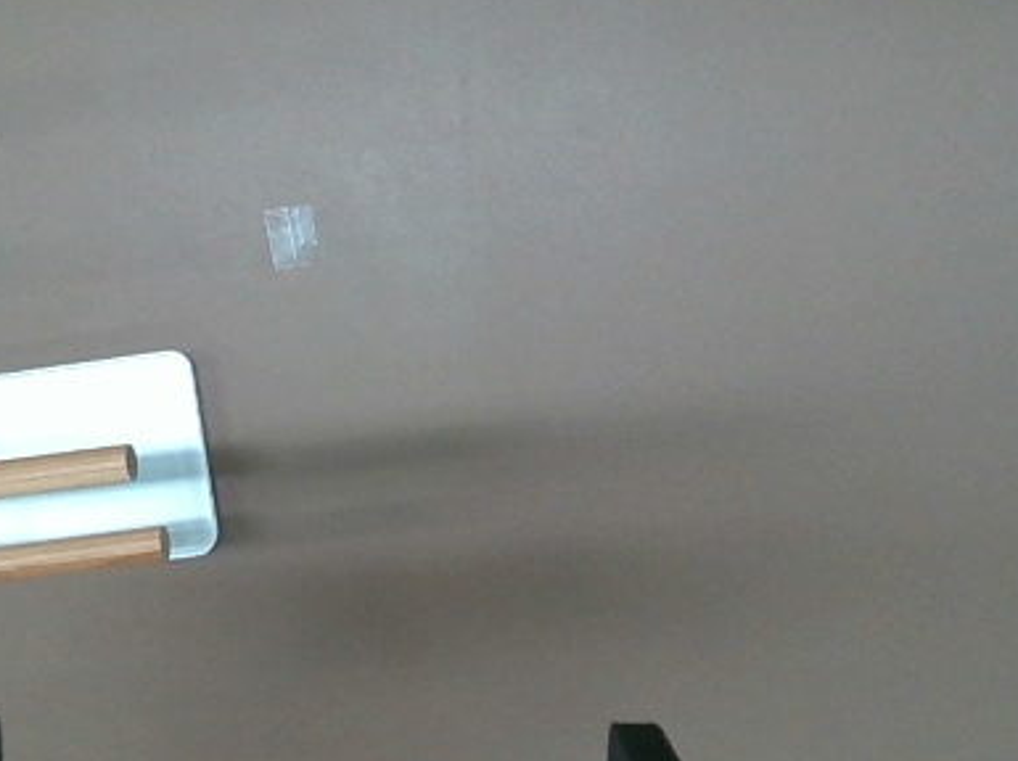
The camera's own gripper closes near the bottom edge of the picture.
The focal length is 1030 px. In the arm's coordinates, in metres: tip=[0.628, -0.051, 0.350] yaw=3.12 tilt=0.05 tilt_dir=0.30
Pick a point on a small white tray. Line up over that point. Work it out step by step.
Small white tray: pixel (138, 402)
Where the gripper would land: (390, 402)
Offset right in the picture ≈ -0.128 m
Offset up in the picture ≈ 0.002 m
Picture right, in the arm's axes = (cos(yaw), sin(yaw)) = (cos(3.12), sin(3.12)) = (-1.000, 0.022)
Picture up, in the arm's axes = (-sin(yaw), cos(yaw)) = (-0.022, -1.000)
Move = offset right × picture right + offset up × picture up = -0.128 × (-1.000, 0.022) + 0.002 × (-0.022, -1.000) = (0.128, -0.005) m
Goal = tip + move = (0.628, -0.051) + (0.128, -0.005) = (0.756, -0.056) m
Distance to move = √(0.128² + (-0.005)²) = 0.128 m
Lined up already (within 0.02 m)? 0.128 ≥ 0.02, so no
